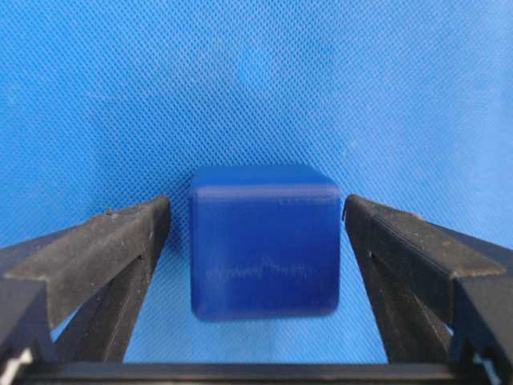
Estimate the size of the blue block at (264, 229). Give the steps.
Actual size ≈ 4.6 cm
Opposite edges: (264, 167), (266, 317)
Size in the image = √((266 - 264)² + (317 - 167)²) = 150 px
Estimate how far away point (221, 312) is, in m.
0.14
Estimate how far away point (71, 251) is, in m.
0.11
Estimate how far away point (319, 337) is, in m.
0.19
